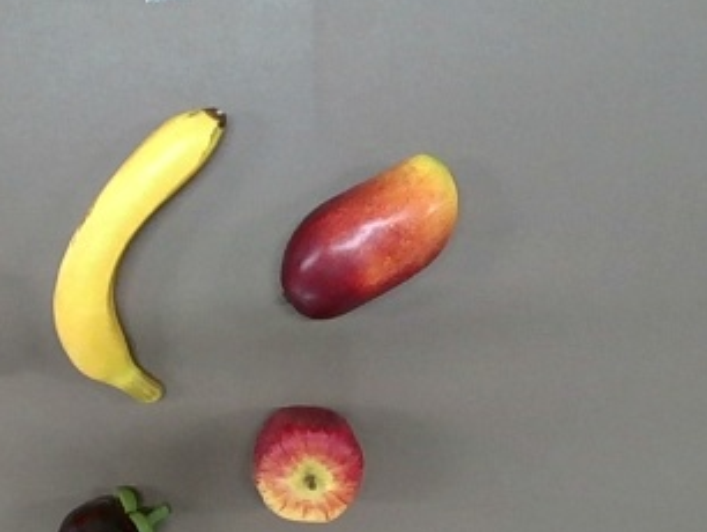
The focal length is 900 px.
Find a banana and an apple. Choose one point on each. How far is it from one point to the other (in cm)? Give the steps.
Banana: at (174, 153), depth ~ 52.8 cm
Apple: at (306, 449), depth ~ 54.2 cm
Difference across the image ~ 19.3 cm
Depth difference = 54.2 - 52.8 = 1.4 cm
Total distance = sqrt(difference across the image**2 + depth difference**2) = sqrt(19.3**2 + 1.4**2) = 19.4 cm
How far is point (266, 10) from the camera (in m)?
0.542
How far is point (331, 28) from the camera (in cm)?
54.4
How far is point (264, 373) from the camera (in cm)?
58.9
